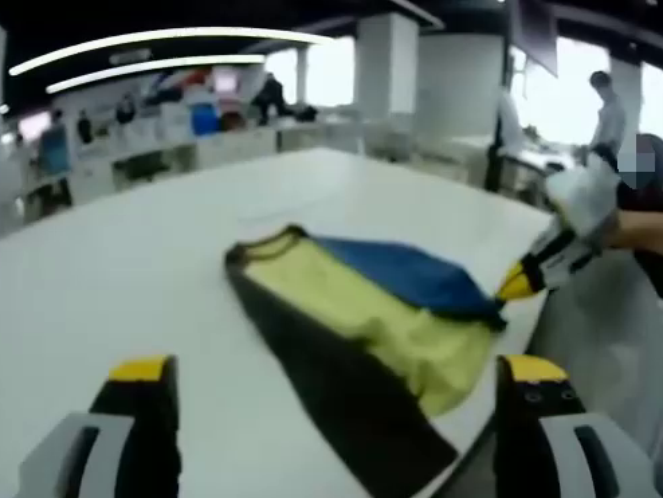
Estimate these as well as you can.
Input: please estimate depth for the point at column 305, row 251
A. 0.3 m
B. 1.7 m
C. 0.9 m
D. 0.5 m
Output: D. 0.5 m
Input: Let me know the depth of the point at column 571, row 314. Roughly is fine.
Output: 0.3 m
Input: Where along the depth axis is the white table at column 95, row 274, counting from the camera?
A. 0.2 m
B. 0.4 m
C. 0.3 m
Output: B. 0.4 m
